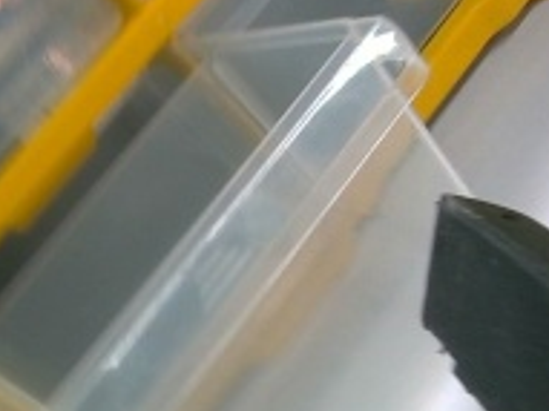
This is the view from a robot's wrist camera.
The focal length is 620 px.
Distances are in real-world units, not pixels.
The distance of the spot at (196, 156) from the spot at (30, 268) is about 67 mm.
The spot at (119, 398) is at a depth of 105 mm.
The camera depth at the spot at (107, 297) is 206 mm.
